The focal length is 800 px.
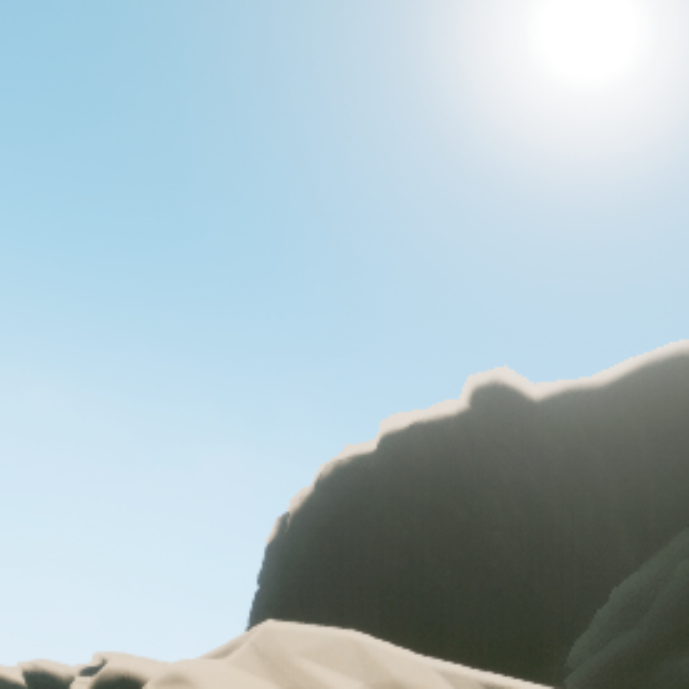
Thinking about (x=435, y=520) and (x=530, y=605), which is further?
(x=435, y=520)

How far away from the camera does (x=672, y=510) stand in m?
26.9

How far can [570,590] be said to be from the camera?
30.0 metres

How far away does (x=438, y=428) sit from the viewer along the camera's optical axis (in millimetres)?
33864

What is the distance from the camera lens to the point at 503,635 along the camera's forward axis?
29.2m

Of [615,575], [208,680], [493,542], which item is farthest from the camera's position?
[493,542]

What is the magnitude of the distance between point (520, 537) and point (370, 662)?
2076 centimetres

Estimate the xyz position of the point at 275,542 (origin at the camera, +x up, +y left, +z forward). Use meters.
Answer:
(-8.18, 3.06, 37.41)

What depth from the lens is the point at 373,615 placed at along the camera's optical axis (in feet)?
104

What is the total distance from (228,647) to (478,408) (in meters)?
22.9

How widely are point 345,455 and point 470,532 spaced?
8.18m

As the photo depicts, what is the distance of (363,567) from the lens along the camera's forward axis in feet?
108

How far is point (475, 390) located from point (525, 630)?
8302 millimetres

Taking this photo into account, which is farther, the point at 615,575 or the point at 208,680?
the point at 615,575

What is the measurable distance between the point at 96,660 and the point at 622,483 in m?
20.1

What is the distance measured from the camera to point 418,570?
1261 inches

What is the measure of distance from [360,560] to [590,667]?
1550 centimetres

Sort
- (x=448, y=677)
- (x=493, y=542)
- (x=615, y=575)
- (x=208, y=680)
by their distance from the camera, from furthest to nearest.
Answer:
1. (x=493, y=542)
2. (x=615, y=575)
3. (x=448, y=677)
4. (x=208, y=680)

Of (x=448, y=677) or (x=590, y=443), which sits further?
(x=590, y=443)

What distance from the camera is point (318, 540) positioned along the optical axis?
114 ft

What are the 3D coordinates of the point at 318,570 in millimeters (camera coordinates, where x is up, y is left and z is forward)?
(-8437, 1090, 34019)

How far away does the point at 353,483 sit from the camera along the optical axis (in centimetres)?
3561

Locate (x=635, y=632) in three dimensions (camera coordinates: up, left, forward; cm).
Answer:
(-592, -626, 1911)
